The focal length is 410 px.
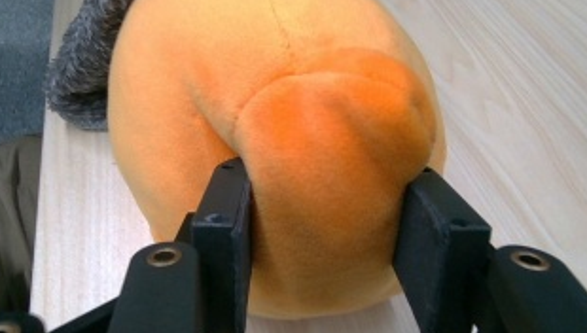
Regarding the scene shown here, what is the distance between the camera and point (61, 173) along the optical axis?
7.88 inches

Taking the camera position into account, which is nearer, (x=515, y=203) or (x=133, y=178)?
(x=133, y=178)

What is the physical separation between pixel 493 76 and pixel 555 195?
88 millimetres

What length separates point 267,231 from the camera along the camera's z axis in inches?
3.31

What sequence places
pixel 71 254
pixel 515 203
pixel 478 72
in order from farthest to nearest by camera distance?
1. pixel 478 72
2. pixel 515 203
3. pixel 71 254

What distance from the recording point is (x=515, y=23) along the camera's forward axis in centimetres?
29.8

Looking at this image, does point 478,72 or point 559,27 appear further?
point 559,27

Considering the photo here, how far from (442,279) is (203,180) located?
0.175ft

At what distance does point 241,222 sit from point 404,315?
0.13 meters

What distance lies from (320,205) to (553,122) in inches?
8.65

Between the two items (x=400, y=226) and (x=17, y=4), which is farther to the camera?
(x=17, y=4)

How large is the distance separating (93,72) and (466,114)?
0.20 metres

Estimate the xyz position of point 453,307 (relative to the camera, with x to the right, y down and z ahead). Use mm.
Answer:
(29, 25, 75)

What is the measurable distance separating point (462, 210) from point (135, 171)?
7.4 cm

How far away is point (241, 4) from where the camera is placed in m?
0.09

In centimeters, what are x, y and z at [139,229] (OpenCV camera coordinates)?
(-7.0, 2.9, 18.6)

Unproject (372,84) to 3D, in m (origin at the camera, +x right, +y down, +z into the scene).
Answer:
(0.016, -0.016, 0.082)

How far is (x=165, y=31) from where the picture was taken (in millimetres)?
91

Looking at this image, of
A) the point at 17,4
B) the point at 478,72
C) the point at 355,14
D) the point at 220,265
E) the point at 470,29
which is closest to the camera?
the point at 220,265

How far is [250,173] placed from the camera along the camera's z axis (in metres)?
0.08

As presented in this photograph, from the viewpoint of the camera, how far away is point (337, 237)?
0.08 metres

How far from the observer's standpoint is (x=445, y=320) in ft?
0.25

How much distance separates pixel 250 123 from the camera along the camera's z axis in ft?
0.27
